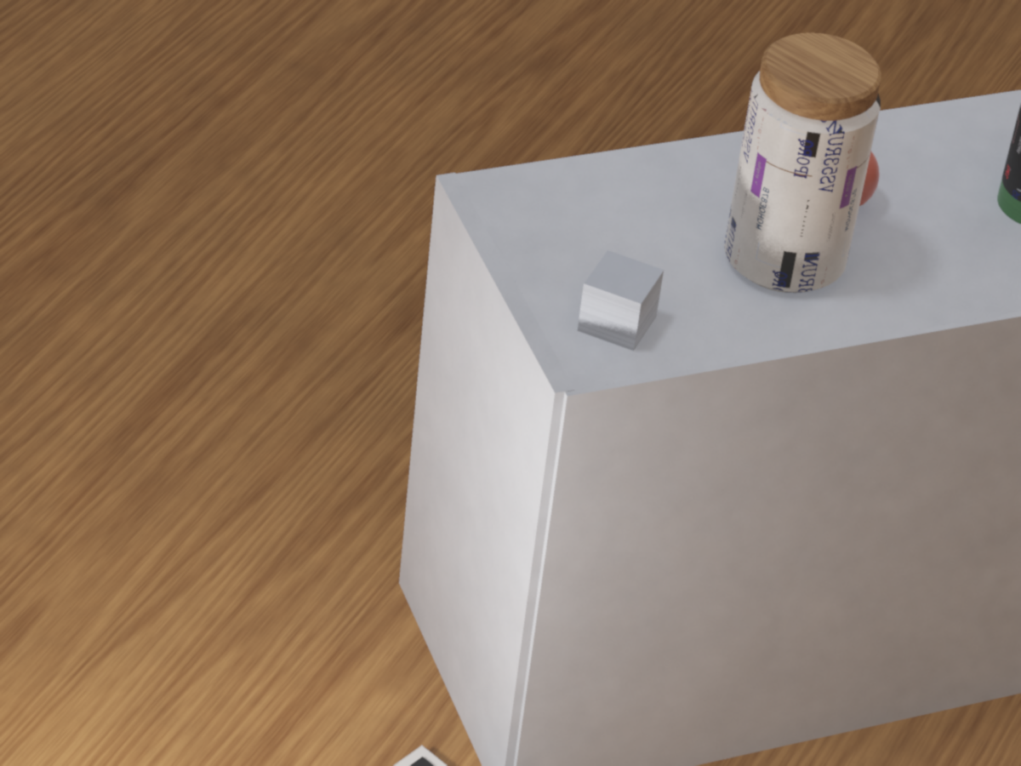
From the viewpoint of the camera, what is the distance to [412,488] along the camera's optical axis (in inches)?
73.32

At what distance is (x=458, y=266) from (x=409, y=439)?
0.363 m

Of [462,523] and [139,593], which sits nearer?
[462,523]

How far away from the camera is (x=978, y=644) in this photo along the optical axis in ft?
6.077

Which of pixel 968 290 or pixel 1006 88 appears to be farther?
pixel 1006 88

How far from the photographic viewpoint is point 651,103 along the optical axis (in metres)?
2.370

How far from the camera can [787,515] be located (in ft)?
5.576

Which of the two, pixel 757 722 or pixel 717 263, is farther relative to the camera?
pixel 757 722

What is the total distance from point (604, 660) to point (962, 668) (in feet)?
0.893

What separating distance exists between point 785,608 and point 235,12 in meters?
0.889

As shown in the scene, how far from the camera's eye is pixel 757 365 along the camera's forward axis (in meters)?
1.605

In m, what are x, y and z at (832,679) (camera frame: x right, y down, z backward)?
(0.204, 0.188, -1.822)

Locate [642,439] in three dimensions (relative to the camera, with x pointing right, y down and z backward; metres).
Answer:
(0.074, 0.032, -1.612)

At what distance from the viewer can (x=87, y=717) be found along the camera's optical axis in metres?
1.816

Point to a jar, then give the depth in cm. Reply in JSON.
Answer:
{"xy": [803, 162], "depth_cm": 158.4}

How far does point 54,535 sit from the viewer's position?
1.934 metres

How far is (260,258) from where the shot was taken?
217.4 cm

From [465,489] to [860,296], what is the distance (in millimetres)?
273
